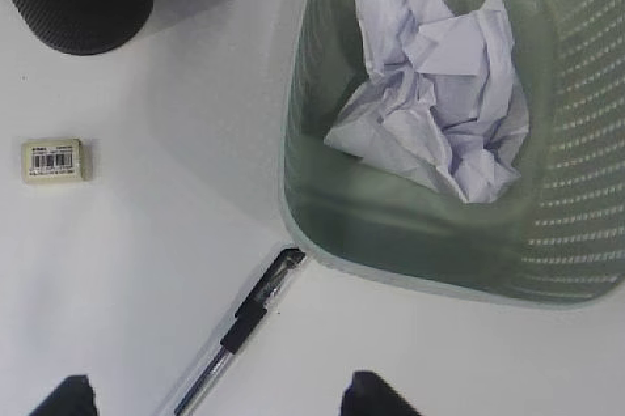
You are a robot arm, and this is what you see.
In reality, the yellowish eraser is 3 cm wide.
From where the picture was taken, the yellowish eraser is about 35 cm away.
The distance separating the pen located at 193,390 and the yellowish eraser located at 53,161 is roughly 15 cm.
